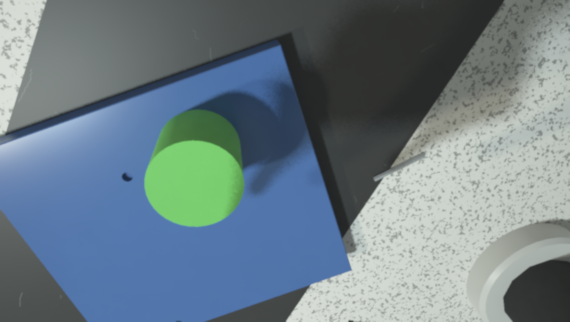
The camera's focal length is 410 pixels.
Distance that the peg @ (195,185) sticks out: 41 mm
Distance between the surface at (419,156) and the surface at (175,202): 150 mm
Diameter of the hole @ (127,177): 6 mm
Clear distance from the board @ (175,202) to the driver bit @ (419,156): 31 mm
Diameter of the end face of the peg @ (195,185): 42 mm
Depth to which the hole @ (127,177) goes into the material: 3 mm
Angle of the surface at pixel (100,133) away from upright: 90 deg
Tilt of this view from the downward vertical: 26 deg
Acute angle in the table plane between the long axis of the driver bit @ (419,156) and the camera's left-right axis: 26 deg
